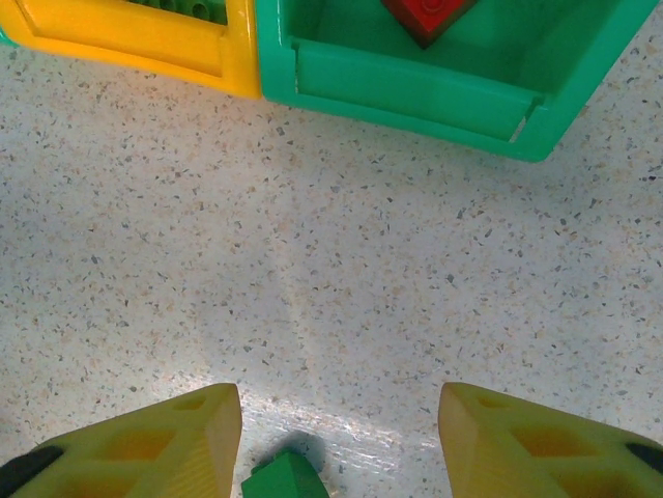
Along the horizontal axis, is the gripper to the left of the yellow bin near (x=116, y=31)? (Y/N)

N

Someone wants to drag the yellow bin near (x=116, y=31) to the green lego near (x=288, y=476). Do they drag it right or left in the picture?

Right

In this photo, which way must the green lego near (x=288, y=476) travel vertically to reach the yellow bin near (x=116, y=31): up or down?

Up

